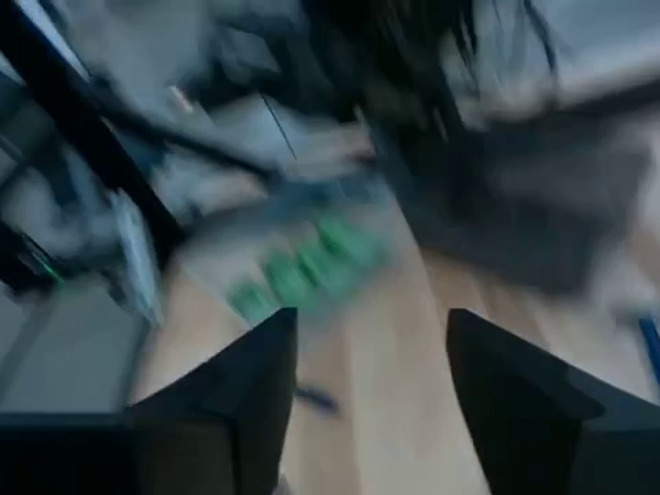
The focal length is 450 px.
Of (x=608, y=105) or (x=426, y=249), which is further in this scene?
(x=608, y=105)

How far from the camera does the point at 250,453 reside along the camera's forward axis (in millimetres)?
67

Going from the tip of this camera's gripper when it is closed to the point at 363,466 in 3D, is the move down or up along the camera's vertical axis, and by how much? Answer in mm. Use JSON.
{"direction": "down", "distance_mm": 145}

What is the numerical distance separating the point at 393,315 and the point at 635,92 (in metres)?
0.396

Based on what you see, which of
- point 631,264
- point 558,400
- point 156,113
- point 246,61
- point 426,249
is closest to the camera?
point 558,400

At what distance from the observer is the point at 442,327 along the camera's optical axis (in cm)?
39.5

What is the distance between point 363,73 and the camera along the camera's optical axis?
0.338 metres

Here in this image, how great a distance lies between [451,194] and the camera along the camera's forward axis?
1.411 ft

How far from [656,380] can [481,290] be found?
0.144 meters

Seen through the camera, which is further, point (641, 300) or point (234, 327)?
point (234, 327)

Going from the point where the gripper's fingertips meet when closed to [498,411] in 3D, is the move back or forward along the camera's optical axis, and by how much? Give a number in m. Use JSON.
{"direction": "back", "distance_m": 0.031}

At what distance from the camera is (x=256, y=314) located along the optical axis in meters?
0.446

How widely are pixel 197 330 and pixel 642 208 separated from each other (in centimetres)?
46.5

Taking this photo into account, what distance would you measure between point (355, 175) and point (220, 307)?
0.711 ft

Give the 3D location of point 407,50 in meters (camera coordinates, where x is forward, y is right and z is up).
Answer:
(0.336, 0.059, 0.149)

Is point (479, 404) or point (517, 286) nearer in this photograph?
point (479, 404)

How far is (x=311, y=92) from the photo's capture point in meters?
0.335

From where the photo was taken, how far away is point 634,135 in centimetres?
48.4

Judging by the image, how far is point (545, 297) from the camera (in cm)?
38.1

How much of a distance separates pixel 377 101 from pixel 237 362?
1.023 feet

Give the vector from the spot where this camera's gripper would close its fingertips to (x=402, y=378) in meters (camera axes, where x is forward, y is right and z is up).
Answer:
(0.264, 0.050, -0.091)

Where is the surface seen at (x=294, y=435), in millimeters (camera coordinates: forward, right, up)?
(369, -29, -156)

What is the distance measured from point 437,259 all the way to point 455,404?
156 millimetres

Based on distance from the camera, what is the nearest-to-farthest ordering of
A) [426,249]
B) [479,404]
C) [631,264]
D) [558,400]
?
[558,400], [479,404], [631,264], [426,249]

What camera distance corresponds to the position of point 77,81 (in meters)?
0.455

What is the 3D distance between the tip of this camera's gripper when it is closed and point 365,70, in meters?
0.276

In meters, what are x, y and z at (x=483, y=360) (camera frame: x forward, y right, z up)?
(0.082, 0.028, -0.021)
